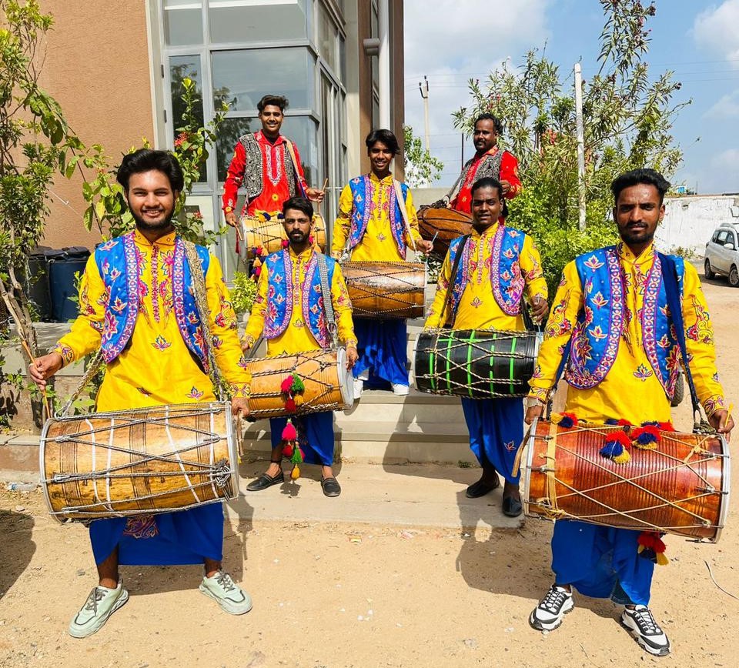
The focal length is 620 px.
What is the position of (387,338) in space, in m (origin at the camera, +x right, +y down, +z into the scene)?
(0.16, 0.04, 5.39)

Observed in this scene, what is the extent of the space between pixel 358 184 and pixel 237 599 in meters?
3.43

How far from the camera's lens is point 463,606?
117 inches

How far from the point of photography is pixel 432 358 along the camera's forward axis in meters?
3.50

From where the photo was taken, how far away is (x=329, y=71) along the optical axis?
8.48 metres

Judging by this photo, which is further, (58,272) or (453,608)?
(58,272)

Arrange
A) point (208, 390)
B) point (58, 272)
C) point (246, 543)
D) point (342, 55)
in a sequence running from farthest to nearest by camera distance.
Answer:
point (342, 55) → point (58, 272) → point (246, 543) → point (208, 390)

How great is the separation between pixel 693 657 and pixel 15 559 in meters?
3.44

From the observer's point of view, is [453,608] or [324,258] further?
[324,258]

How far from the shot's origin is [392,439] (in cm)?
495

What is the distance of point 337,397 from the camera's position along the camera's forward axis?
382cm

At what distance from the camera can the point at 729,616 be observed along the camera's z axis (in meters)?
2.90

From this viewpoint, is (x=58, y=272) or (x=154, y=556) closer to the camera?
(x=154, y=556)

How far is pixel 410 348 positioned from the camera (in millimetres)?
6172

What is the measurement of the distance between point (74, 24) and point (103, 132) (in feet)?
3.68

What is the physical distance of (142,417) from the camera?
8.24 ft

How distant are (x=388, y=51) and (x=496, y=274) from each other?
21.1 feet

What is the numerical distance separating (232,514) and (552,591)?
2.02m

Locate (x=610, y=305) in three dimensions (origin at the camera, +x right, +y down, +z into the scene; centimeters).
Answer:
(102, -12, 265)

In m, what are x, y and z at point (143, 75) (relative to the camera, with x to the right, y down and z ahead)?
(-2.47, -2.82, 6.80)

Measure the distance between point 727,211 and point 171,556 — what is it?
27.7 m

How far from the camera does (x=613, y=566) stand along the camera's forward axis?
2734 mm

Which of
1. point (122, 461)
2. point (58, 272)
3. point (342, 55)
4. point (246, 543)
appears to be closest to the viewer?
point (122, 461)
